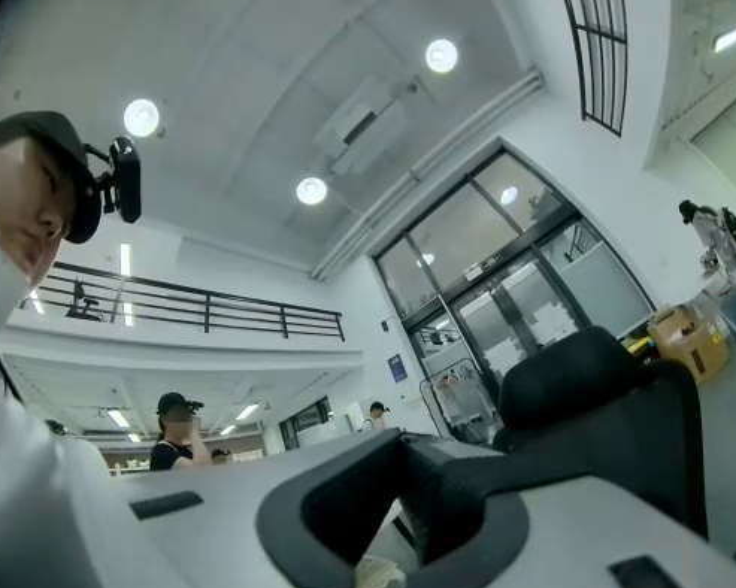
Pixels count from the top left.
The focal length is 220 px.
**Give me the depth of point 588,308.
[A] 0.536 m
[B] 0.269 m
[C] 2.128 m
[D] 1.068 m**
[C] 2.128 m

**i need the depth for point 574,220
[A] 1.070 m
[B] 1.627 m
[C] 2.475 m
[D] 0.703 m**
[C] 2.475 m

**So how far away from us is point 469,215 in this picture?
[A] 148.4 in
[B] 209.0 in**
[A] 148.4 in

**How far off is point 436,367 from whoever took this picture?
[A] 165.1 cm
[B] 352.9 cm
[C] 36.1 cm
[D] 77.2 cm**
[B] 352.9 cm

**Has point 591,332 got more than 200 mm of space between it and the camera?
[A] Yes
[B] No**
[A] Yes

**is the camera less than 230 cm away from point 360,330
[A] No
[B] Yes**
[A] No

